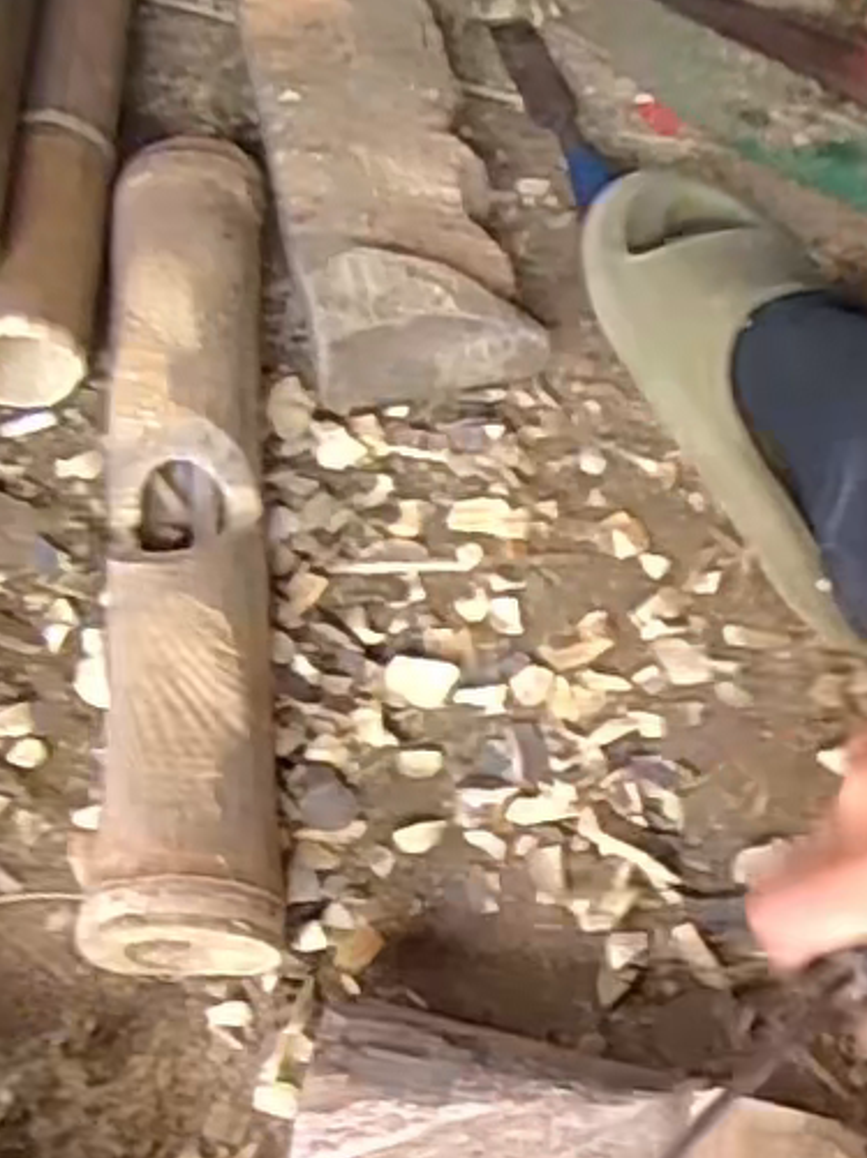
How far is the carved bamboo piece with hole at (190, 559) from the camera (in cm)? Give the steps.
Edges: (179, 139), (179, 978)
Actual size: about 36.4 cm
Apparent size = 978 - 139 = 839 px
Focal length: about 1370 px
Depth = focal length * actual size / apparent size = 1370 * 36.4 / 839 = 59.4 cm
